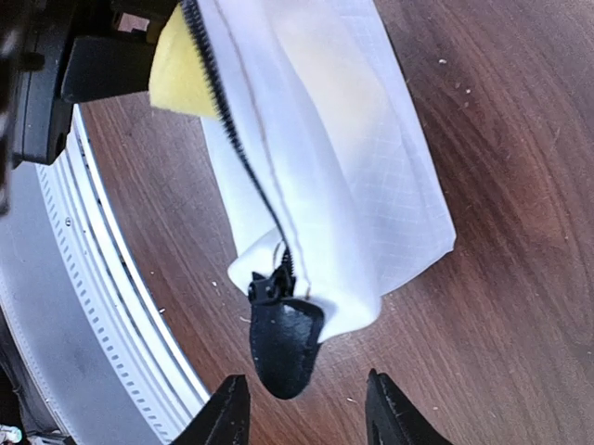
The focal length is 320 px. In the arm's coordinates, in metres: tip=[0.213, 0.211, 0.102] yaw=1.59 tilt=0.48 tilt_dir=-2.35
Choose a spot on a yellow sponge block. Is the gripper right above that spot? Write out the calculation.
Yellow sponge block: at (178, 83)
Where the gripper would land: (306, 388)
Offset right in the image ~ -0.018 m
Offset up in the image ~ 0.088 m
Image right, in the arm's axes = (cos(yaw), sin(yaw)) = (cos(1.59), sin(1.59)) = (-0.019, 1.000)
Image up, in the arm's axes = (-sin(yaw), cos(yaw)) = (-1.000, -0.019)
Move = offset right * image right + offset up * image up = -0.018 * (-0.019, 1.000) + 0.088 * (-1.000, -0.019) = (-0.088, -0.020) m
Goal = tip + move = (0.213, 0.211) + (-0.088, -0.020) = (0.125, 0.191) m
Distance to move = sqrt((-0.088)**2 + (-0.020)**2) = 0.090 m
Lined up (within 0.02 m)? 0.090 >= 0.02, so no
